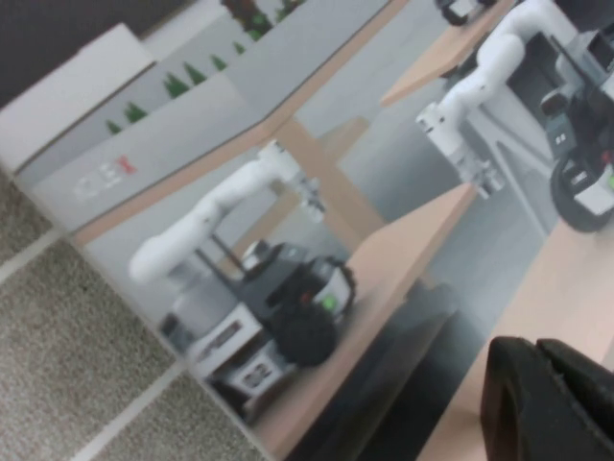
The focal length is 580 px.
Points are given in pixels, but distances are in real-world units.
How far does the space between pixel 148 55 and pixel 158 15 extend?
0.034 ft

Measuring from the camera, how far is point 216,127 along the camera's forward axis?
146 mm

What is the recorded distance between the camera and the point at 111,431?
0.394ft

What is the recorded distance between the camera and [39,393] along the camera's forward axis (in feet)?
0.384

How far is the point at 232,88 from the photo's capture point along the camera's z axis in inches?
5.78

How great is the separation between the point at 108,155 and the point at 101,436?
6.6 centimetres

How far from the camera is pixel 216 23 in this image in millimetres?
147

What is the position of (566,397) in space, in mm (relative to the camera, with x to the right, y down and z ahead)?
(40, 24, 88)

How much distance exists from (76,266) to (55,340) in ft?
0.052

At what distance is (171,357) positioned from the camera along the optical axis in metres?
0.127

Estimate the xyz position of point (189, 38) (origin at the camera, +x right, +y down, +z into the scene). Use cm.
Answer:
(-2.8, -5.0, 14.5)

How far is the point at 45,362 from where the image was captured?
118 mm

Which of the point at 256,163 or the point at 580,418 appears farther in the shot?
the point at 256,163

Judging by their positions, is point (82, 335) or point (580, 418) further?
point (82, 335)

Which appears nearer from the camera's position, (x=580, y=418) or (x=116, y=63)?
(x=580, y=418)

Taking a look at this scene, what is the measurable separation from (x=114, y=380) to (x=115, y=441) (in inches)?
0.48

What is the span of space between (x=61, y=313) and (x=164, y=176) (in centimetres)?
4.2

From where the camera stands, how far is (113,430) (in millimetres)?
120

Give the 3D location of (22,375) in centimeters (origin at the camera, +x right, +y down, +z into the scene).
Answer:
(-5.6, 2.7, 11.7)

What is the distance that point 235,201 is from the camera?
14.7cm

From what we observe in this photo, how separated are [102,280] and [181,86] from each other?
52 mm
